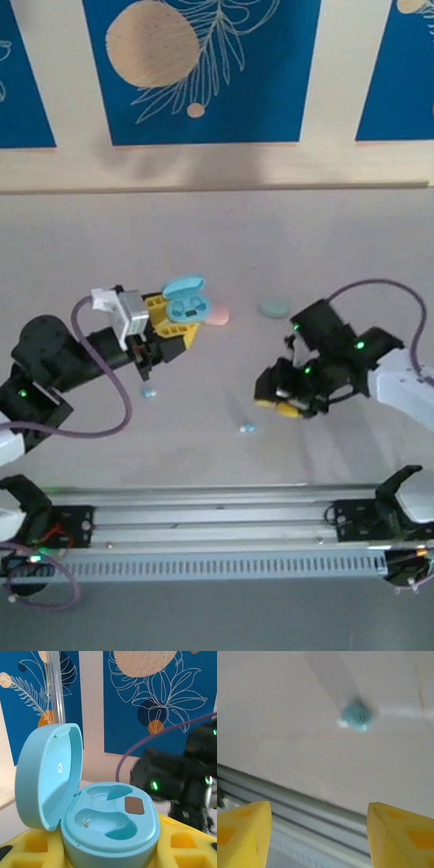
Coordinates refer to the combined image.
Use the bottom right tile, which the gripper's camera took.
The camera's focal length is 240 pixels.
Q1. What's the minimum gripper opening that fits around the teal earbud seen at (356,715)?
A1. 0.022 m.

